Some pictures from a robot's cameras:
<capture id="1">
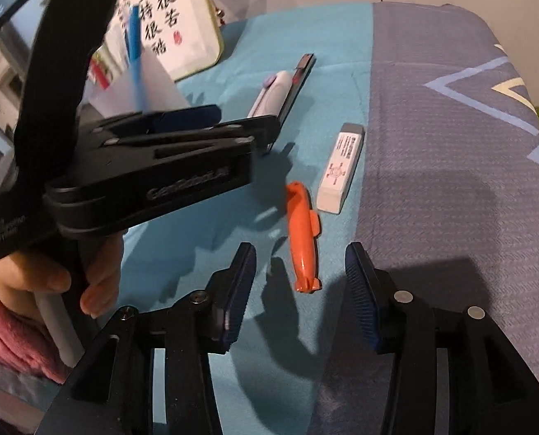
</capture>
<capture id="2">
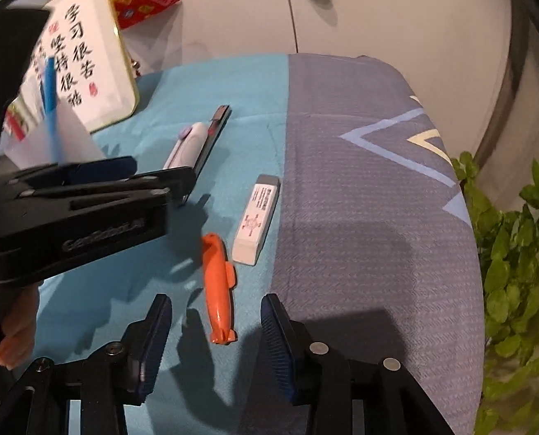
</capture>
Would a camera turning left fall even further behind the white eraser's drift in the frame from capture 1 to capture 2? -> no
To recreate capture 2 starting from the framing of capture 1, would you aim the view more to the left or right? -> right
